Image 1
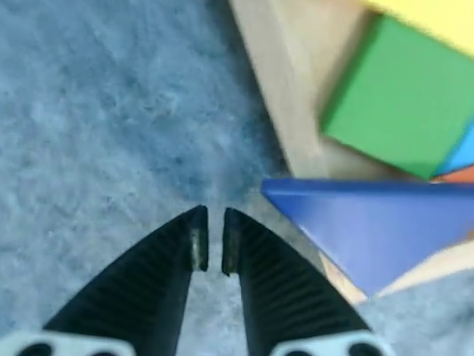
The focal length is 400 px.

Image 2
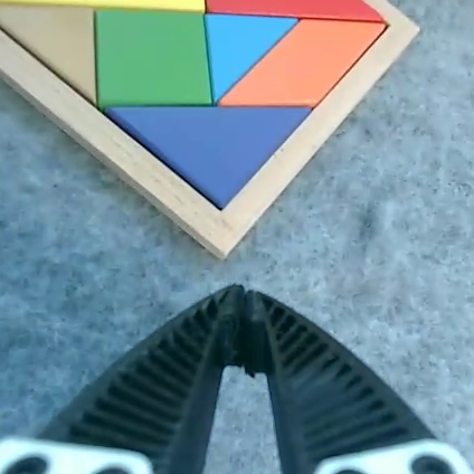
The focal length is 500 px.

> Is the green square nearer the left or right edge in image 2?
left
